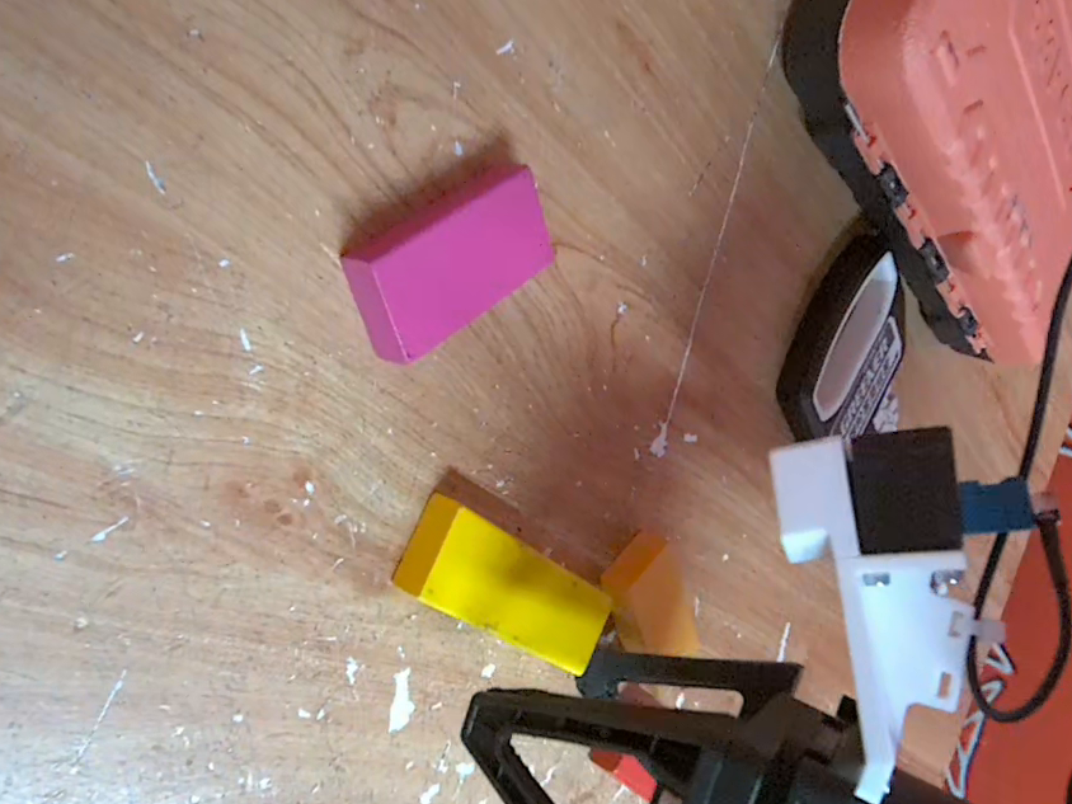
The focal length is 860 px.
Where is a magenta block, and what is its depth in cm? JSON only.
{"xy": [445, 264], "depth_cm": 22.9}
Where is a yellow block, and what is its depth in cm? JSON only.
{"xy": [470, 570], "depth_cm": 26.4}
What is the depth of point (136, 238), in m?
0.19
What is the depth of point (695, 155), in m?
0.31
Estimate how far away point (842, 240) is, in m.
0.40
